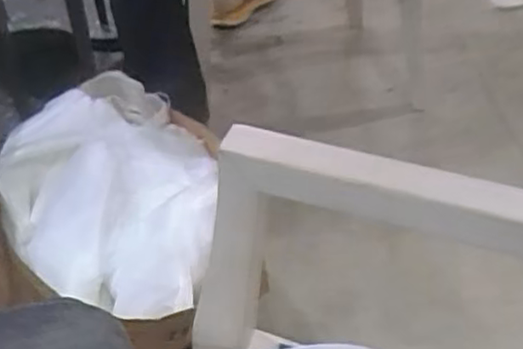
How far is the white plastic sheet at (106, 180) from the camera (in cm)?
101.9
